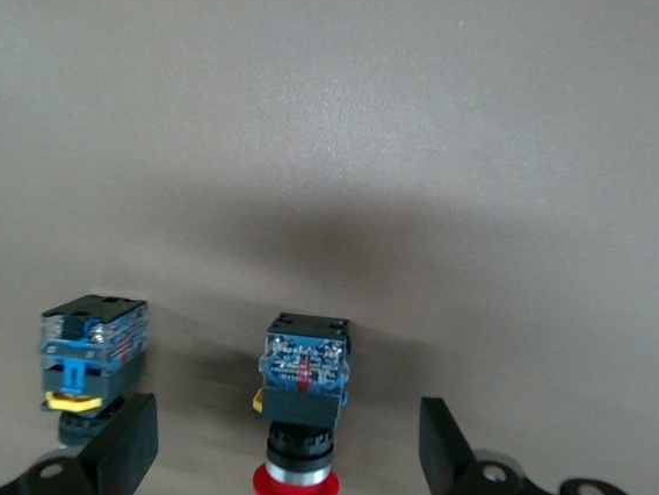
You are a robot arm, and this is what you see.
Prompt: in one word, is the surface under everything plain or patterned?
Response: plain

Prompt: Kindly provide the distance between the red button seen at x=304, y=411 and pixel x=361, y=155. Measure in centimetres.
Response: 11.1 cm

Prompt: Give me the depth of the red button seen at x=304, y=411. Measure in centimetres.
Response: 18.4 cm

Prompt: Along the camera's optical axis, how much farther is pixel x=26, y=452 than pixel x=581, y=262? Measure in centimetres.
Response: 3.6 cm

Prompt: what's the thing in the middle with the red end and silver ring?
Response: a push-button switch

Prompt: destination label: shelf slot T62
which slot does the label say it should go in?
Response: shelf slot T62

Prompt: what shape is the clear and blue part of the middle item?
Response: it's boxy, like a small block.

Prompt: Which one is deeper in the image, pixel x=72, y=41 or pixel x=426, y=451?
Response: pixel x=72, y=41

